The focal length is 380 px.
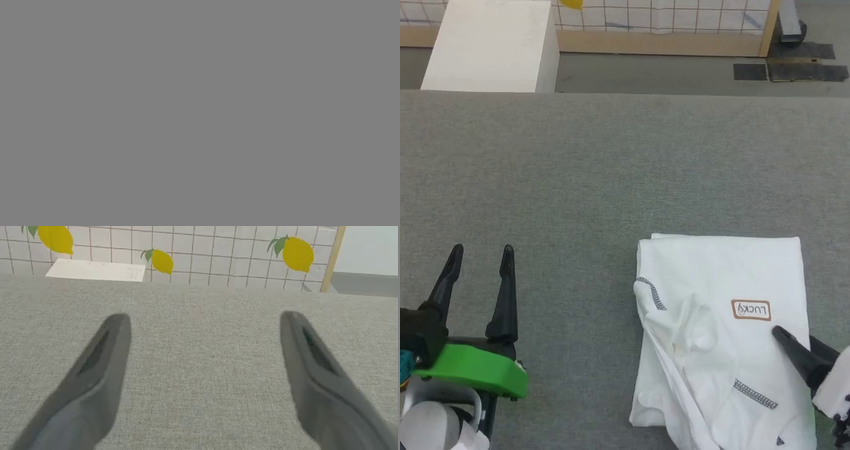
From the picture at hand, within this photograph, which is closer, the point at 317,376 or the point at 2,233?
the point at 317,376

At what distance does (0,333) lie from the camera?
1.064 feet

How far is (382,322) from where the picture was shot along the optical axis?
394 millimetres

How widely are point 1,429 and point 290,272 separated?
2.747ft

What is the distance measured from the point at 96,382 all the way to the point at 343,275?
1.219 meters

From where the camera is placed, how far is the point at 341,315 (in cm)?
39.7

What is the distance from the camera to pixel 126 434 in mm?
247

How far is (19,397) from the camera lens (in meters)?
0.264

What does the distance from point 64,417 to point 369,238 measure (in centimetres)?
118.0

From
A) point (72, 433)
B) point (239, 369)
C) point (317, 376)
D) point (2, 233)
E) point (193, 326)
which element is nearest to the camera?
point (72, 433)

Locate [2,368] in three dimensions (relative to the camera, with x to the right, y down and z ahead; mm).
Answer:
(-151, 23, 288)

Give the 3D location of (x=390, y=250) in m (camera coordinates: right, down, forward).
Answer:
(0.572, -0.263, 1.118)

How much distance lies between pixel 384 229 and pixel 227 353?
967 millimetres

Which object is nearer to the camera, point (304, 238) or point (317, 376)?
point (317, 376)

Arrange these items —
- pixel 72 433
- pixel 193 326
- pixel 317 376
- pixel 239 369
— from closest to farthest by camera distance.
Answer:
pixel 72 433 → pixel 317 376 → pixel 239 369 → pixel 193 326

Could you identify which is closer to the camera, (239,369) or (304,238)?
(239,369)

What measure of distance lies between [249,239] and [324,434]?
0.859 metres

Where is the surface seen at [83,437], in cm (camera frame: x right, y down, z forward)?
(-2.4, 2.1, 8.1)

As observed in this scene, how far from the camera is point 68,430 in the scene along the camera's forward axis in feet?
0.255

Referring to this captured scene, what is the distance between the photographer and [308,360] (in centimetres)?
10.5

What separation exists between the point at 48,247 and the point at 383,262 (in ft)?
3.163

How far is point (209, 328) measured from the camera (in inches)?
13.90

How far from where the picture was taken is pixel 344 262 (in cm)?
113.7
